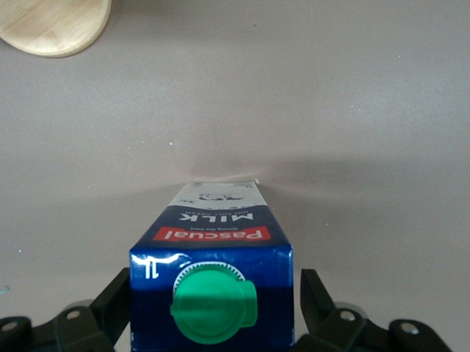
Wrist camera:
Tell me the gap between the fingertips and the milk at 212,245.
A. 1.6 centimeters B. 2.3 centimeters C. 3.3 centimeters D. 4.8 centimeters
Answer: D. 4.8 centimeters
